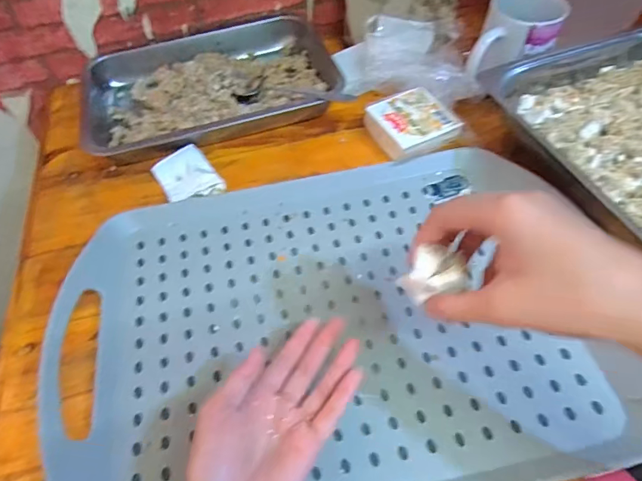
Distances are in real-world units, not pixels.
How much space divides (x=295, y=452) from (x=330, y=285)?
153 millimetres

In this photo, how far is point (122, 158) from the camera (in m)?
0.509

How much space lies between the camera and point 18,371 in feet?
1.191

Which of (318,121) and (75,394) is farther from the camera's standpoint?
(318,121)

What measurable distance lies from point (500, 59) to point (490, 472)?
1.383ft

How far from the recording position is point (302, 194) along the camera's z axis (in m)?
0.468

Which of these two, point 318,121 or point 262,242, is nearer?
point 262,242

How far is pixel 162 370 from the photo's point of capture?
1.168ft

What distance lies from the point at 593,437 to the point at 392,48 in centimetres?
45.5

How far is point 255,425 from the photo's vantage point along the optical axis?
29.2 cm

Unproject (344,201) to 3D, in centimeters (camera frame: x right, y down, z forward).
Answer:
(2.4, -4.0, 46.0)

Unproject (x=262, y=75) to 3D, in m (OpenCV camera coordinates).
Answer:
(-0.079, -0.221, 0.587)

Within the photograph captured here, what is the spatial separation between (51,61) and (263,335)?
1.634ft

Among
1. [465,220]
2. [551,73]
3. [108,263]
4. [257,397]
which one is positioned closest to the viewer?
[465,220]

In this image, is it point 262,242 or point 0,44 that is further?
point 0,44

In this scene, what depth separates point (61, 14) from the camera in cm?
53.2

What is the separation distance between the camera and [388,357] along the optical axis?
36.4cm

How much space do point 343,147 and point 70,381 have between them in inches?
14.14

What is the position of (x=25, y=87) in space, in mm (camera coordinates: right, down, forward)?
(-408, -212, 584)

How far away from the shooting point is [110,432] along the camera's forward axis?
0.323 m

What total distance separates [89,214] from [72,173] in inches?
2.75

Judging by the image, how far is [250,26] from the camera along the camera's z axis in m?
0.614

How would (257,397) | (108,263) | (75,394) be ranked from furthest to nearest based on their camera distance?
(108,263) > (75,394) > (257,397)
